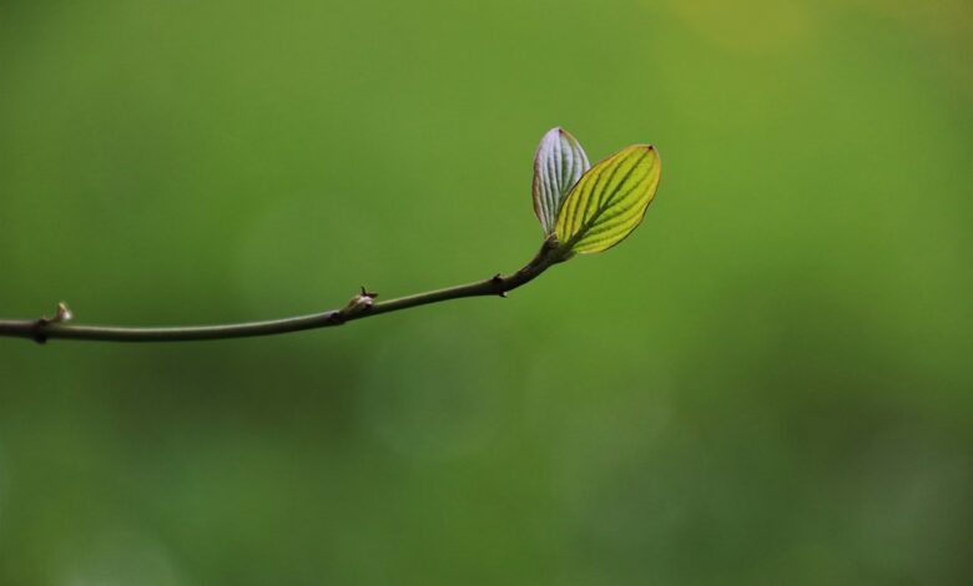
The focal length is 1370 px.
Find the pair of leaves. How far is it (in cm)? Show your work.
Location: (591, 192)
Edge pixels: (534, 191), (654, 192)
Span in the image = √((654 - 534)² + (192 - 191)²) = 120 px
Physical span ≈ 2.6 cm
Depth = focal length · physical span / span in the image = 1370 · 2.6 / 120 = 29.7 cm
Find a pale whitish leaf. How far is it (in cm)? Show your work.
Location: (555, 173)
Edge pixels: (544, 232), (565, 130)
Span in the image = √((565 - 544)² + (232 - 130)²) = 104 px
Physical span ≈ 2.4 cm
Depth = focal length · physical span / span in the image = 1370 · 2.4 / 104 = 31.6 cm
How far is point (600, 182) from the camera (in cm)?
29.7
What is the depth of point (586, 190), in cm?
29.8
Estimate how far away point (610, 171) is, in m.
0.296
